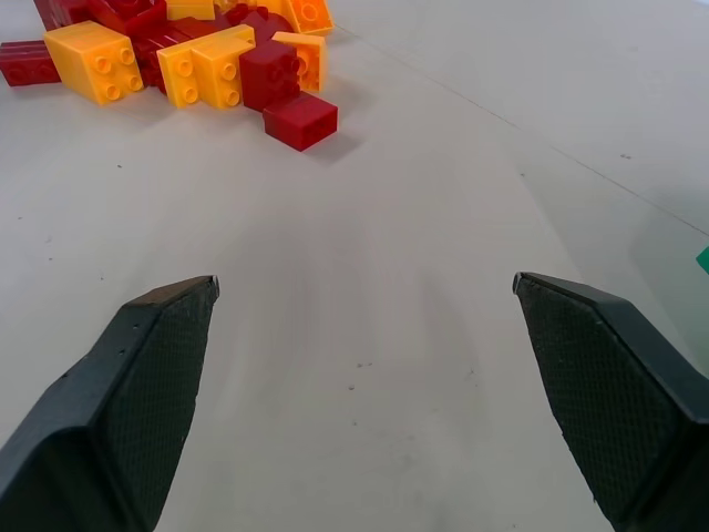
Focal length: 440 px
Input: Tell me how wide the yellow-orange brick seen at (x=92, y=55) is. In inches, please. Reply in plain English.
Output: The yellow-orange brick seen at (x=92, y=55) is roughly 1.8 inches across.
